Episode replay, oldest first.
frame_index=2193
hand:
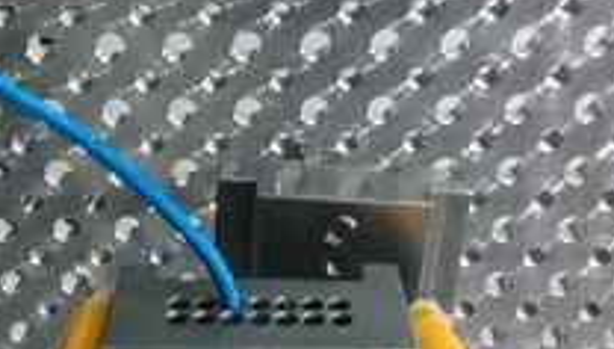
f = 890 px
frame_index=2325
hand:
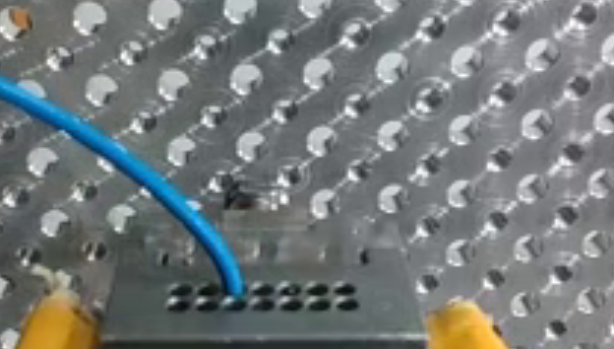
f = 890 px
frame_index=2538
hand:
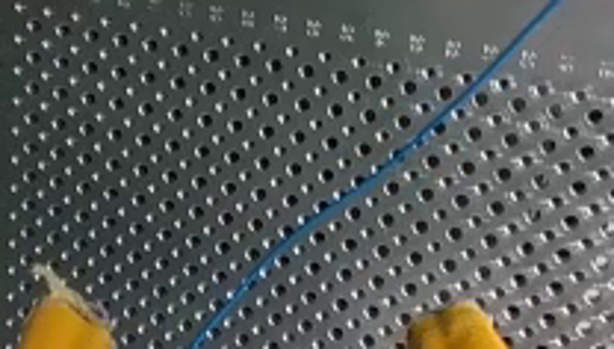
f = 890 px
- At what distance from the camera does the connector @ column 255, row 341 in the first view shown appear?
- 0.114 m.
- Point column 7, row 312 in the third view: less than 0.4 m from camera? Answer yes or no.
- No.
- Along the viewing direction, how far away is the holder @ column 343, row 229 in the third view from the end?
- 0.143 m.
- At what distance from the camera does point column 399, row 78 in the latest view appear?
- 0.512 m.
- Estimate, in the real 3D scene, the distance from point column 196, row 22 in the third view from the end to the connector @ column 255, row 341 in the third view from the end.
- 0.157 m.
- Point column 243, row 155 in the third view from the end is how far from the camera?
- 0.272 m.
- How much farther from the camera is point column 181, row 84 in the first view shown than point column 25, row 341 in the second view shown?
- 0.145 m.
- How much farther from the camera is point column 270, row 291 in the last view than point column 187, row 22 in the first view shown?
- 0.308 m.
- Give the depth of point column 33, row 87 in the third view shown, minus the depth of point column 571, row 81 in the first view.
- 0.307 m.
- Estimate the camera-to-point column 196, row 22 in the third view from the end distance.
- 0.255 m.
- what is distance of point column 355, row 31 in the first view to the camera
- 0.256 m.
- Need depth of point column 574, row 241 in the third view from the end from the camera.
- 0.286 m.
